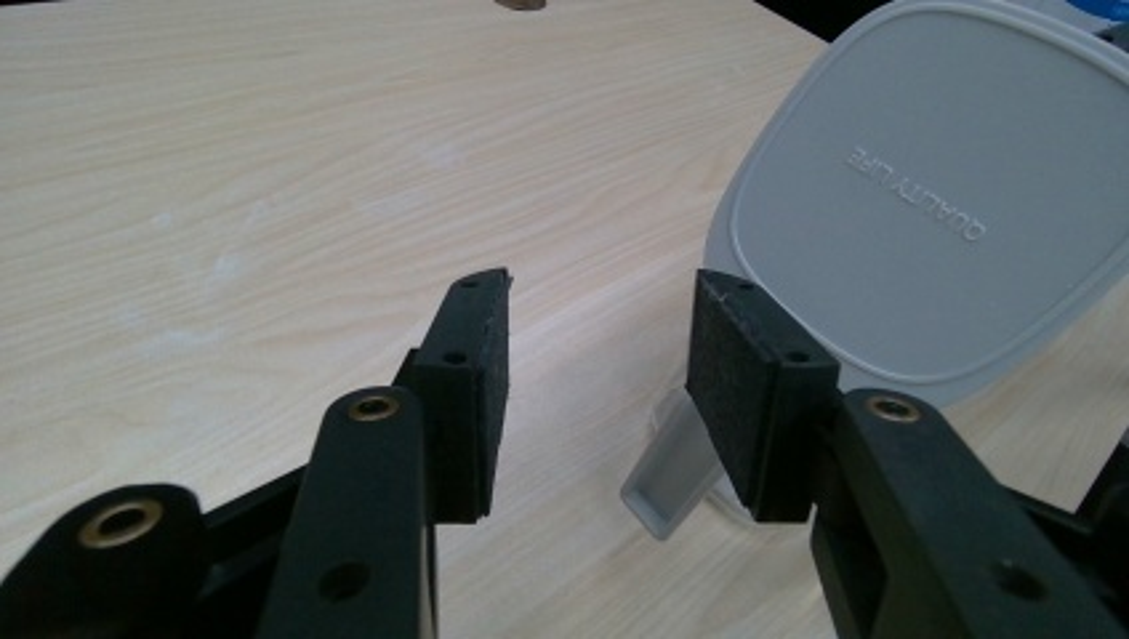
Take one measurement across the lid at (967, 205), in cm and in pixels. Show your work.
Real span ≈ 8.6 cm
Endpoints: (812, 68), (1083, 307)
Span in pixels = √((1083 - 812)² + (307 - 68)²) = 361 px
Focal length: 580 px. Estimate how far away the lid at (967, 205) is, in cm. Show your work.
Depth = focal length · real span / span in pixels = 580 · 8.6 / 361 = 13.8 cm
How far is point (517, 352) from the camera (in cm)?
25.9
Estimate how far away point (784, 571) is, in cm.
21.6
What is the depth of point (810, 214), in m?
0.16
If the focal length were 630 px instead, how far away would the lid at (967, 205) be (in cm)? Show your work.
Depth = focal length · real span / span in pixels = 630 · 8.6 / 361 = 15.0 cm
